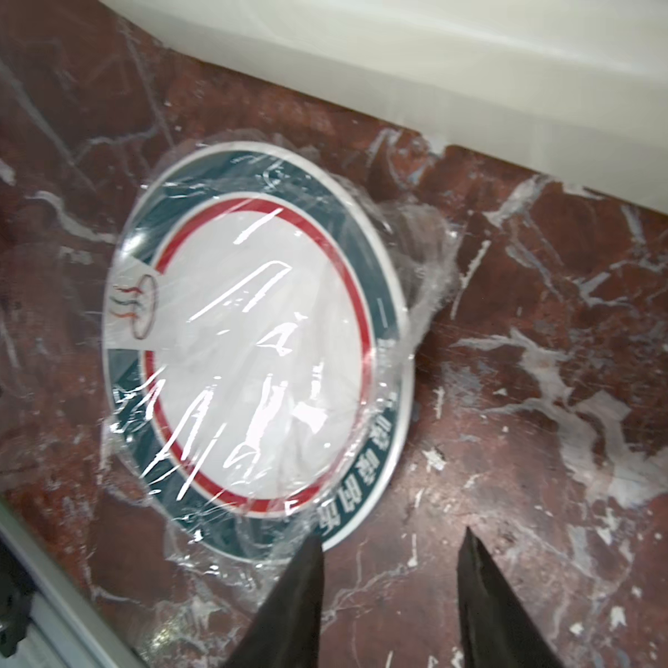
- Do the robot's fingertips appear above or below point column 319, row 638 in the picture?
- Above
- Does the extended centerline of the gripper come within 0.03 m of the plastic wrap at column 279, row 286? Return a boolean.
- False
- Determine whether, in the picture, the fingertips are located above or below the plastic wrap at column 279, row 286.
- Below
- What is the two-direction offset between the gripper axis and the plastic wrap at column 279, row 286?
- Left 2.1 in, then up 1.1 in
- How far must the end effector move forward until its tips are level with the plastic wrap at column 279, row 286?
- About 4.2 in
